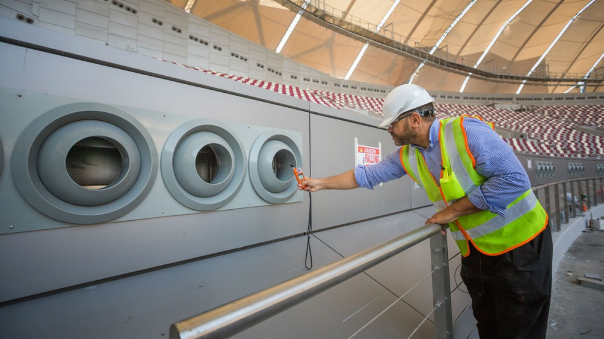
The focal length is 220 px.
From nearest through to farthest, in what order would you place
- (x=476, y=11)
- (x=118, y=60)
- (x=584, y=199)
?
(x=118, y=60) → (x=584, y=199) → (x=476, y=11)

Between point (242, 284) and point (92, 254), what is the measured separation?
60 cm

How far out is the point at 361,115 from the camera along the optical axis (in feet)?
7.06

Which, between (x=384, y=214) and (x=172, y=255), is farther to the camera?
(x=384, y=214)

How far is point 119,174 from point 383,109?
1290 mm

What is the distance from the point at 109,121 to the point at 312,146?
3.80ft

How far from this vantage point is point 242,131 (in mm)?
1284

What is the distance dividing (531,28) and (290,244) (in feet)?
87.9

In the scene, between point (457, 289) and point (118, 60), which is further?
point (457, 289)

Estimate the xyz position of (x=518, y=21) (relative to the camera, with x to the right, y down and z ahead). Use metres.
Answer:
(16.38, -11.25, 16.89)

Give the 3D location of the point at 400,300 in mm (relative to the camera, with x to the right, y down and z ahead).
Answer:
(579, 767, 1307)

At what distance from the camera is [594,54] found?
65.4ft

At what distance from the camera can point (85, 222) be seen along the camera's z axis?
2.73 ft

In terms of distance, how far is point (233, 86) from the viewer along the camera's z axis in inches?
50.3

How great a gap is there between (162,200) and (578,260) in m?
4.47

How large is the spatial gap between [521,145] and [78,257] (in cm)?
1343

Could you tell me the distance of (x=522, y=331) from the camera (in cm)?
101

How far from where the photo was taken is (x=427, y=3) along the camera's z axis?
1464 cm

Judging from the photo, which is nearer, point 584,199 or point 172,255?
point 172,255

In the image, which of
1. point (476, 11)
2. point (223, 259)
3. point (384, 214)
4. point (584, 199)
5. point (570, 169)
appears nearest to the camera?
point (223, 259)

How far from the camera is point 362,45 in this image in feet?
49.4

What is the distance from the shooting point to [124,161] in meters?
0.95

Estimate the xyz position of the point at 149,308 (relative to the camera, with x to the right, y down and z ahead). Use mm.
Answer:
(-575, 527, 843)
